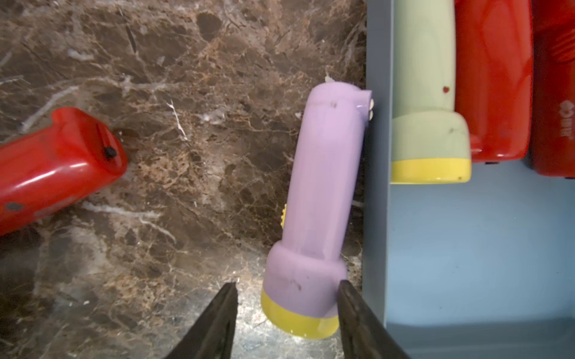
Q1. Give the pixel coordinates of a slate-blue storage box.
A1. [376, 186]

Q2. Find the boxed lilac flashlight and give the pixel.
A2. can't see any boxed lilac flashlight

